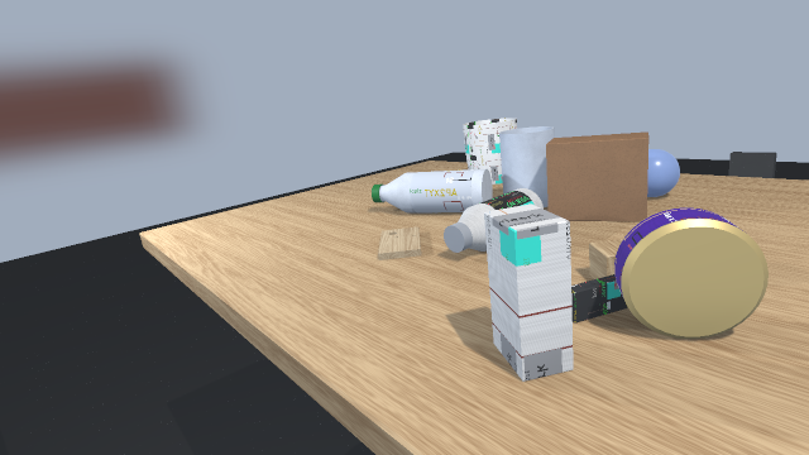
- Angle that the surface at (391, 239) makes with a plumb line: 89°
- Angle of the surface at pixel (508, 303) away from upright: 0°
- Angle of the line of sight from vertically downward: 74°
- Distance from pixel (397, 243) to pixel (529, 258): 0.30 m
